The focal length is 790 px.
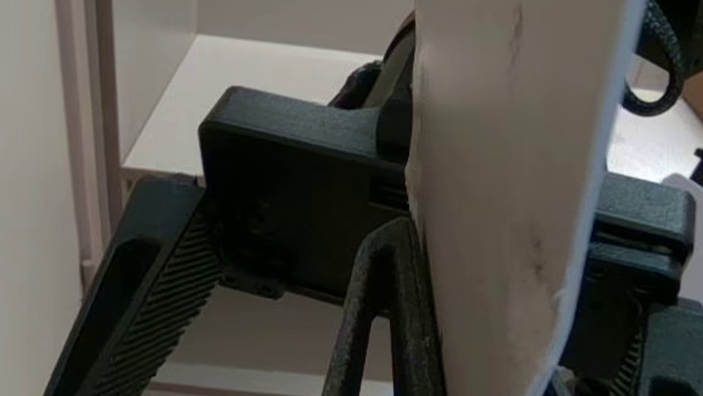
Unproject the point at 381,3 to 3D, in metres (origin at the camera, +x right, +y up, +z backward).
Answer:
(0.053, 0.327, -1.380)

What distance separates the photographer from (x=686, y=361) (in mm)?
155

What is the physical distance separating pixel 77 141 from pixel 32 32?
161 mm

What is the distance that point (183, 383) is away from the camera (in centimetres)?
113.8

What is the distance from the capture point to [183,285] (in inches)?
7.58

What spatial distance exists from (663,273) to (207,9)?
1326 millimetres

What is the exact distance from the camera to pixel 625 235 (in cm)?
16.6

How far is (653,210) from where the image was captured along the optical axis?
6.53 inches

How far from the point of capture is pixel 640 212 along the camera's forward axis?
6.51 inches

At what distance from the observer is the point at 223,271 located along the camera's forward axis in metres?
0.206

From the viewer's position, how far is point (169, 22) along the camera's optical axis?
1188 mm

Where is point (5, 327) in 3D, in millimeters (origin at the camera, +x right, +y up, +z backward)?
(-303, -113, -683)

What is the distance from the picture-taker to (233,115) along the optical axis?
183 millimetres

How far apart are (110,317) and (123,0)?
0.819m

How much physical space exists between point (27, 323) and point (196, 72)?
0.623m

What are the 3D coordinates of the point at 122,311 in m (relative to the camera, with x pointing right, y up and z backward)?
(-0.054, -0.027, -0.185)
